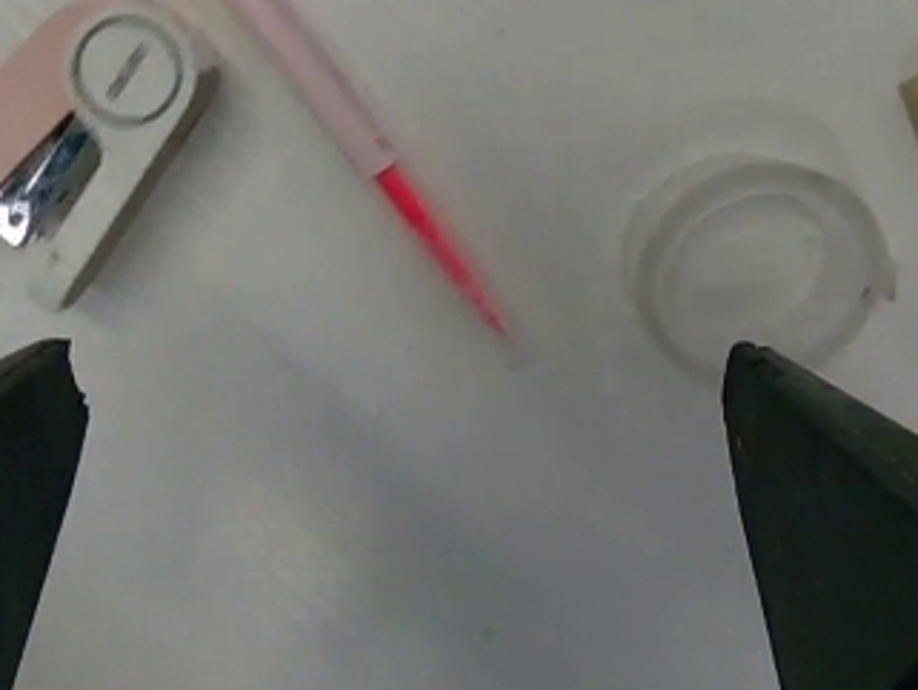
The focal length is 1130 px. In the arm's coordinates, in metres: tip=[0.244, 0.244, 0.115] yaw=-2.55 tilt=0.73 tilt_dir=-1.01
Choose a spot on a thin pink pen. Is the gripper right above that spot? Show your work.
Thin pink pen: pixel (307, 75)
Spot straight below the gripper: (405, 246)
Offset right in the image ≈ -0.020 m
Offset up in the image ≈ 0.038 m
Image right, in the arm's axes = (cos(yaw), sin(yaw)) = (cos(-2.55), sin(-2.55)) = (-0.830, -0.558)
Image up, in the arm's axes = (-sin(yaw), cos(yaw)) = (0.558, -0.830)
Move = offset right * image right + offset up * image up = -0.020 * (-0.830, -0.558) + 0.038 * (0.558, -0.830) = (0.038, -0.020) m
Target = tip + move = (0.244, 0.244) + (0.038, -0.020) = (0.282, 0.224) m
Length of the move = sqrt(0.038^2 + (-0.020)^2) = 0.043 m
Lined up (within 0.02 m)? 0.043 >= 0.02, so no
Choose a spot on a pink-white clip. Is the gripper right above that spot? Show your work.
Pink-white clip: pixel (61, 147)
Spot straight below the gripper: (405, 246)
Offset right in the image ≈ -0.068 m
Offset up in the image ≈ 0.024 m
Image right, in the arm's axes = (cos(yaw), sin(yaw)) = (cos(-2.55), sin(-2.55)) = (-0.830, -0.558)
Image up, in the arm's axes = (-sin(yaw), cos(yaw)) = (0.558, -0.830)
Move = offset right * image right + offset up * image up = -0.068 * (-0.830, -0.558) + 0.024 * (0.558, -0.830) = (0.070, 0.018) m
Target = tip + move = (0.244, 0.244) + (0.070, 0.018) = (0.314, 0.262) m
Length of the move = sqrt(0.070^2 + 0.018^2) = 0.072 m
Lined up (within 0.02 m)? 0.072 >= 0.02, so no
